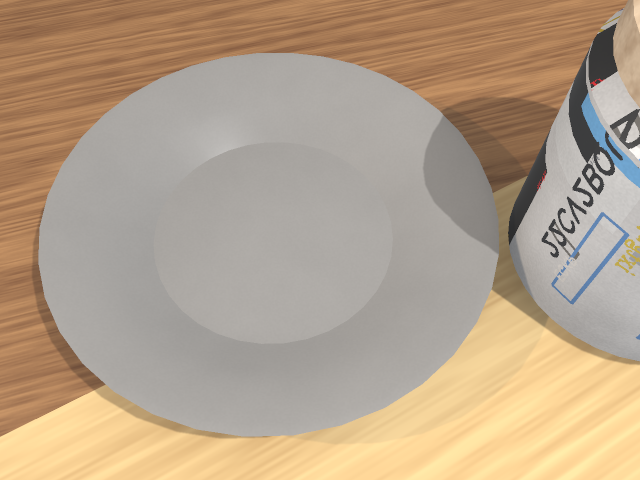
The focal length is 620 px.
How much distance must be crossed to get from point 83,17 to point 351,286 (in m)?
0.182

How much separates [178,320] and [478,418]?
9.7cm

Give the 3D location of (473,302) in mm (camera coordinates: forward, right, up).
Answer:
(185, 46, -19)

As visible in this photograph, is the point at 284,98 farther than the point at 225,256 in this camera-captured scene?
Yes

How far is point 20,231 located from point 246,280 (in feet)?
0.277

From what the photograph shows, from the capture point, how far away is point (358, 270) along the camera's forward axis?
208 mm

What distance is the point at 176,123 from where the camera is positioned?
0.231 m

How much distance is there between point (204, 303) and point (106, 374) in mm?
40

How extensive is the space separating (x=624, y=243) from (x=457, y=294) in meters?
0.051

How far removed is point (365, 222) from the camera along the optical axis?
21.8 cm

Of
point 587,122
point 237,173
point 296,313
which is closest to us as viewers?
point 587,122

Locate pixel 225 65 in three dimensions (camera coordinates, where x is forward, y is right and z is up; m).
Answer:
(0.238, -0.036, 0.067)

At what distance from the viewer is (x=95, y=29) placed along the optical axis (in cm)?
27.7

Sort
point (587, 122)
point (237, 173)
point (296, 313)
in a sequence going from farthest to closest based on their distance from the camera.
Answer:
point (237, 173), point (296, 313), point (587, 122)

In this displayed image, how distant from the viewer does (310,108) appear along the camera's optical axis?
23.8 centimetres

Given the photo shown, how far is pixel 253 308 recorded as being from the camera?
0.200 m

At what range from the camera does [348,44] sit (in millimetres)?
274

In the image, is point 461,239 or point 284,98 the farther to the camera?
point 284,98

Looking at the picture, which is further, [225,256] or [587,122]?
[225,256]

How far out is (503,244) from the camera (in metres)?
0.219

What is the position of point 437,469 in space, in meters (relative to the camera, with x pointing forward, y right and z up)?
(0.178, 0.034, -0.066)

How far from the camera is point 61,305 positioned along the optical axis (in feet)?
0.600

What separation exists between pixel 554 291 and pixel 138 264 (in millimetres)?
133
